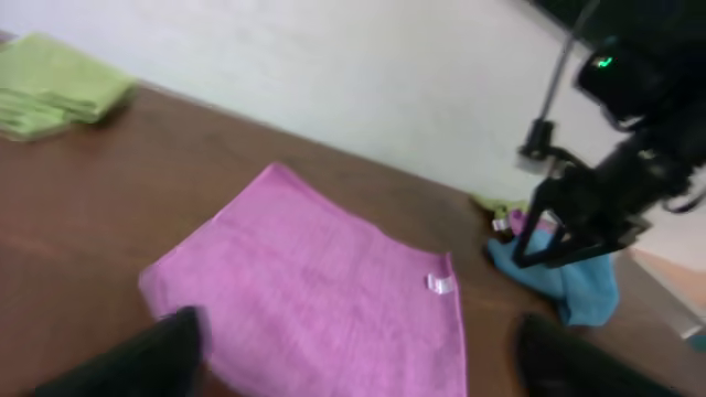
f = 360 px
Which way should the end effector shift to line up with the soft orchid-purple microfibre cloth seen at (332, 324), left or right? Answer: Left
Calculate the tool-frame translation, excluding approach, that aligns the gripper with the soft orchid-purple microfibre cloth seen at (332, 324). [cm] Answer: 2.2 centimeters left, 19.0 centimeters down
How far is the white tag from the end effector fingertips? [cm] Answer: Roughly 41.6 centimeters
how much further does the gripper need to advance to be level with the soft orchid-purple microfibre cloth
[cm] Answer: Roughly 18.7 centimeters
